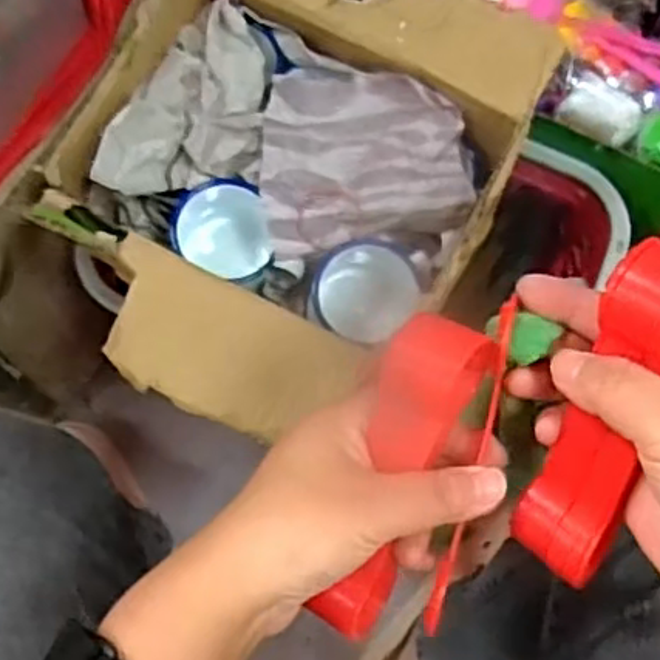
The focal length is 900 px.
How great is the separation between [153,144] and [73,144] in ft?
0.179

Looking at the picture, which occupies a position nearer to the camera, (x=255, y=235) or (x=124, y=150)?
(x=124, y=150)

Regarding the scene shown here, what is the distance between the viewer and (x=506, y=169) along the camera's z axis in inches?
22.94

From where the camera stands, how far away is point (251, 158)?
2.107ft

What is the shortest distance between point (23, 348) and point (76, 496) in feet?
1.236

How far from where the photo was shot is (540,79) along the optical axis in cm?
58.8

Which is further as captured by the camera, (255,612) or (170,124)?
(170,124)

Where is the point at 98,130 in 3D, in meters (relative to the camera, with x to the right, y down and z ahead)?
(-0.160, -0.137, 0.623)

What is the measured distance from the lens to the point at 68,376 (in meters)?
0.926

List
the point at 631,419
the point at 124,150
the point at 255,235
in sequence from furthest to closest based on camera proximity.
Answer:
the point at 255,235, the point at 124,150, the point at 631,419

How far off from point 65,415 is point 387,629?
0.396 metres

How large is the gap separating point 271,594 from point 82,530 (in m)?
0.164

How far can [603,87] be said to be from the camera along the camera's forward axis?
72.7cm

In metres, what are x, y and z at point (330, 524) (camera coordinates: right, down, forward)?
(0.000, 0.075, 0.341)

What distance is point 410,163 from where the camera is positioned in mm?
634

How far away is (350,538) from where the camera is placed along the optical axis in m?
0.341

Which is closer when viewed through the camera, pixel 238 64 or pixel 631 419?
pixel 631 419

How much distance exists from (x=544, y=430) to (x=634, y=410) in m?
0.048

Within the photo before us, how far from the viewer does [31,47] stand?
0.680 meters

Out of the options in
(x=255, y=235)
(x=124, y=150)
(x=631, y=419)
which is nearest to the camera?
(x=631, y=419)

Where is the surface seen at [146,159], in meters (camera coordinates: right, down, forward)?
(-0.126, -0.116, 0.618)

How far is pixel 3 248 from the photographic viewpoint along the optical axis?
0.697 meters

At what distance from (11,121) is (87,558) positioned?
378 mm
